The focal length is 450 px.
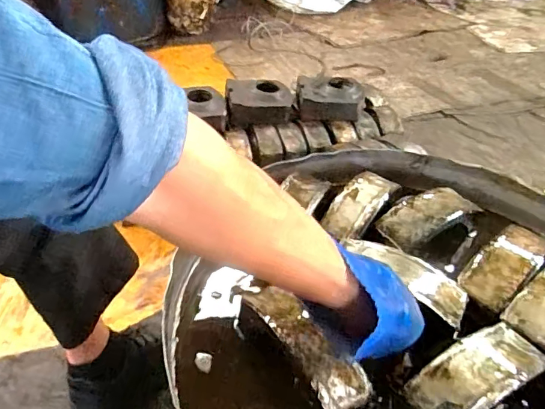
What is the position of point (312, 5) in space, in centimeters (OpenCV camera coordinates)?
(24.1, -121.1, 271.9)

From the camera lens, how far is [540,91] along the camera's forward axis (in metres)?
1.99

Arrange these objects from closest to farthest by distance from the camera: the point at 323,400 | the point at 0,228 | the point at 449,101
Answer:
the point at 323,400 → the point at 0,228 → the point at 449,101

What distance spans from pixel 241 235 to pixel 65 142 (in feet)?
0.49

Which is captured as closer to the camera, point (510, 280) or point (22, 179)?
point (22, 179)

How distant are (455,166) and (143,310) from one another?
2.301 feet

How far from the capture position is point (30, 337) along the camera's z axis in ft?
3.12

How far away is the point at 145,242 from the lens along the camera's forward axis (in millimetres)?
1174

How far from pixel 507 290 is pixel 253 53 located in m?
1.93

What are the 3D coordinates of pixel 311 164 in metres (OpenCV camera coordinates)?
(0.064, -0.069, 0.775)

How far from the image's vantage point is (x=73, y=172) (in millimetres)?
257

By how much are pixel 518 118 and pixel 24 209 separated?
1.86m

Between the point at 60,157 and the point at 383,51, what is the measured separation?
2.38 meters

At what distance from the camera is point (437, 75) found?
83.54 inches

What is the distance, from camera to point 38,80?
0.22 meters

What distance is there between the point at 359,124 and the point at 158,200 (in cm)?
108.9

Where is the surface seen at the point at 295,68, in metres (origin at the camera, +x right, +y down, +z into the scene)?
(0.106, -0.657, 2.168)

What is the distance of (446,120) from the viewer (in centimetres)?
176.6

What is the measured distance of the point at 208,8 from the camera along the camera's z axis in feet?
8.32

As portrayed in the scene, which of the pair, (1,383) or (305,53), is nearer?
(1,383)

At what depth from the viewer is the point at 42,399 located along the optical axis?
2.704 ft

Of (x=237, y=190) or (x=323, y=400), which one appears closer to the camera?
(x=237, y=190)

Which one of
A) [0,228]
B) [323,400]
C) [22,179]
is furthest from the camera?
[0,228]
